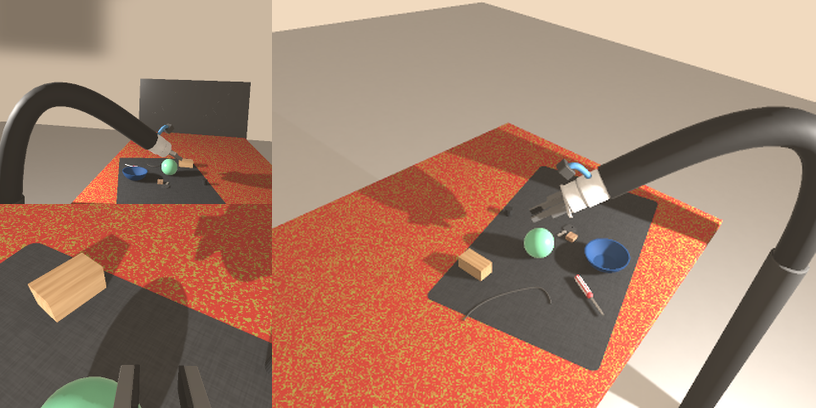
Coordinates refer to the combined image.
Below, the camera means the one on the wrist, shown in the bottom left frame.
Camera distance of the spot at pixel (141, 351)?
222 mm

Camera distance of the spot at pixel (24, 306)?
260 mm

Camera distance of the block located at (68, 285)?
235 mm

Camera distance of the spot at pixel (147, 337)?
231 mm

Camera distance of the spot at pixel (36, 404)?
197 mm

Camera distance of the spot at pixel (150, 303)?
257 mm

